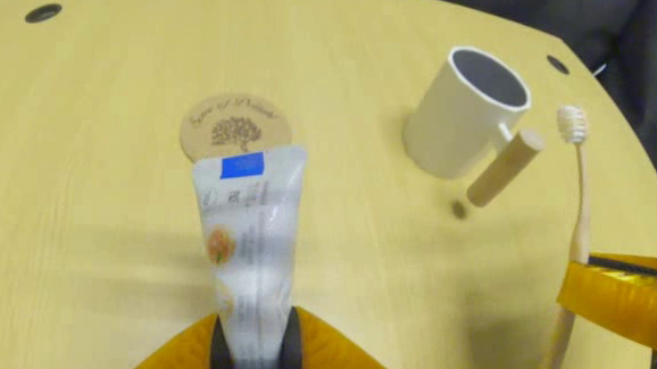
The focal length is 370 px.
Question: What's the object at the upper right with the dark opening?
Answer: A white mug with a wooden handle

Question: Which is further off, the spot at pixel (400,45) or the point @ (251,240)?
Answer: The spot at pixel (400,45)

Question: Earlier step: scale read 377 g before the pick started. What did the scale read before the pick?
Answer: 377 g

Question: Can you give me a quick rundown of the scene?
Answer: A light wooden table seen from above, with a white mug with a wooden handle and a round coaster printed with a tree. Orange gripper fingers at the bottom have a pale printed packet between them. On the right there's a long stick with a white bristled head and another orange piece next to it.

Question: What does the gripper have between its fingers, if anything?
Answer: A pale, slim printed packet or tube

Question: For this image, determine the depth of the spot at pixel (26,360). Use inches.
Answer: 5.8 inches

